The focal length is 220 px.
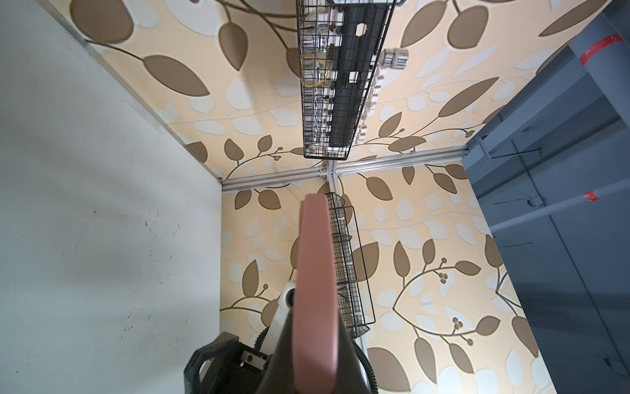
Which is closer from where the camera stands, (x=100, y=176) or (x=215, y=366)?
(x=215, y=366)

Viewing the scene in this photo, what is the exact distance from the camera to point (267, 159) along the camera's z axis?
75.1 centimetres

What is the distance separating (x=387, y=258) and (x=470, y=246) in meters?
0.291

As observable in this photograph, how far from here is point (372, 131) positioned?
0.691m

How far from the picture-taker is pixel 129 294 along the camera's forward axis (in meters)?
0.353

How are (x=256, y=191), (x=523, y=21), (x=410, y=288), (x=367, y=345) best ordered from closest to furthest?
(x=523, y=21) → (x=367, y=345) → (x=410, y=288) → (x=256, y=191)

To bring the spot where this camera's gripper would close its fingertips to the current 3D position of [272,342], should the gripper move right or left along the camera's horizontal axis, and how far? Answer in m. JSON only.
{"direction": "left", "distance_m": 0.050}

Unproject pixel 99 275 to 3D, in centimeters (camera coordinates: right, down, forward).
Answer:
(-30.3, 10.3, 30.8)

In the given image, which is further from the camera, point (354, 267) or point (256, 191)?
point (256, 191)

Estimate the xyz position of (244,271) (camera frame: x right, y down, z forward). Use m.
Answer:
(-0.239, 0.237, 0.752)

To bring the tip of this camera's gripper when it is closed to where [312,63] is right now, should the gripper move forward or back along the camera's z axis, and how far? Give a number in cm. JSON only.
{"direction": "forward", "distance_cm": 17.1}

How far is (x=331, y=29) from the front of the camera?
24.0 cm

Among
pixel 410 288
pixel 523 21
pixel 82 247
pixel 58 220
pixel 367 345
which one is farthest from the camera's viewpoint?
pixel 410 288

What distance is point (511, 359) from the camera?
64.2 centimetres

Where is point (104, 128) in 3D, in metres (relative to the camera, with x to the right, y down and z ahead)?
(-0.335, -0.103, 0.348)

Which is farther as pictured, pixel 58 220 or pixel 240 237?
pixel 240 237

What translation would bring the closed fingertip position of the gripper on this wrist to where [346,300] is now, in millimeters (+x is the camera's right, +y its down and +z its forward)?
(101, 247, 580)

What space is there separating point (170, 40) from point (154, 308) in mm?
445

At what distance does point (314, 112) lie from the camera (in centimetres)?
34.1

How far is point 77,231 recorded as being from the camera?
11.35 inches

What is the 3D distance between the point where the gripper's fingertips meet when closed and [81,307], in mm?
362

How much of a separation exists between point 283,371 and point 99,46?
0.543 meters

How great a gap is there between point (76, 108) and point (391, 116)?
661mm

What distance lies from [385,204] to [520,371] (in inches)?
23.03

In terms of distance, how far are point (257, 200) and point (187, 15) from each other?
56.9cm

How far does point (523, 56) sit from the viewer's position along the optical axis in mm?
513

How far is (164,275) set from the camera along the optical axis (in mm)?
438
